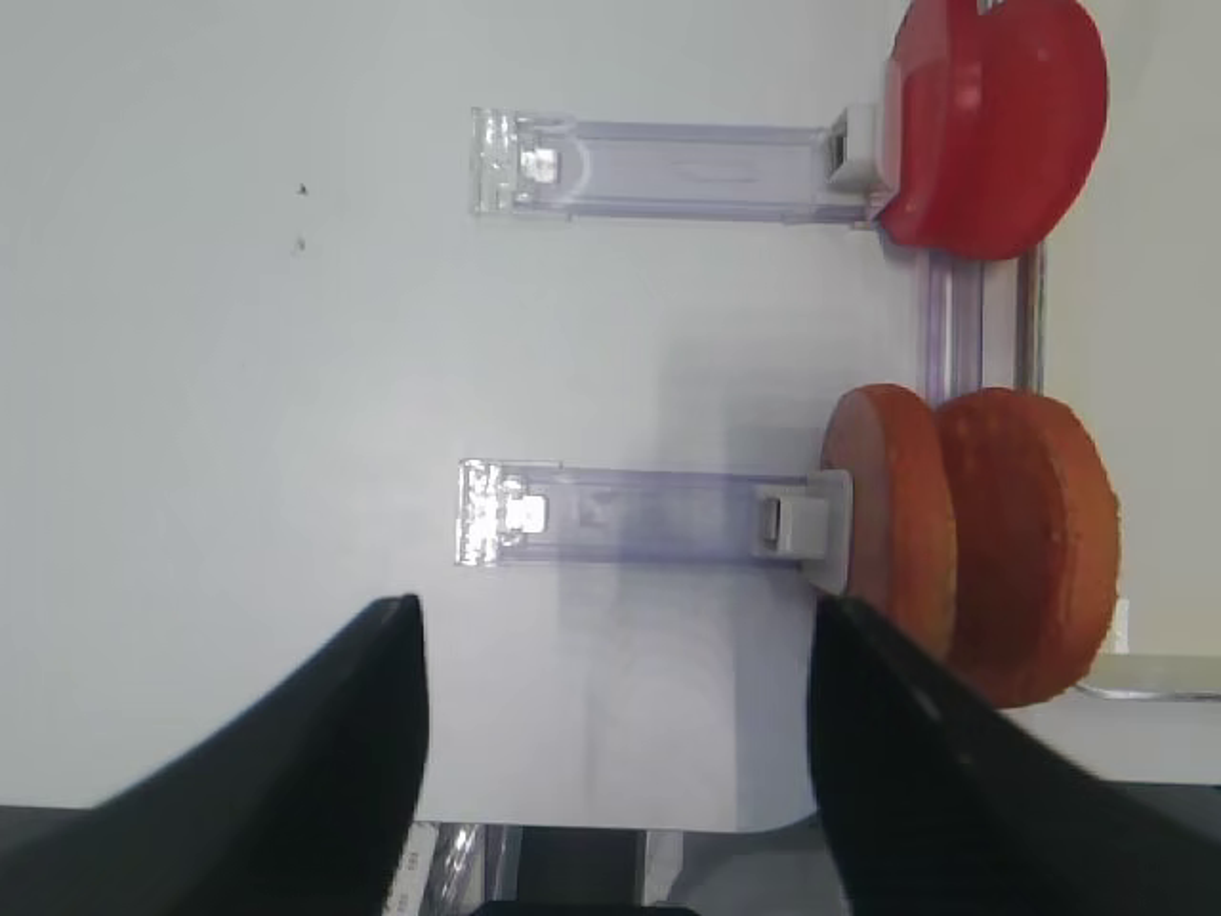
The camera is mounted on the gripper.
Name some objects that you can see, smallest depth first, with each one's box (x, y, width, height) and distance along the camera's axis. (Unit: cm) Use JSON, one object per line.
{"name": "orange round disc", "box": [822, 385, 134, 273], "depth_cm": 24.3}
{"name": "orange round disc", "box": [937, 389, 183, 319], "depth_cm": 25.8}
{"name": "red round disc", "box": [880, 0, 228, 260], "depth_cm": 27.8}
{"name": "clear plastic rail", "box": [456, 460, 395, 132], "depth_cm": 33.9}
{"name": "clear plastic rail", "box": [471, 109, 399, 114], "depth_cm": 34.6}

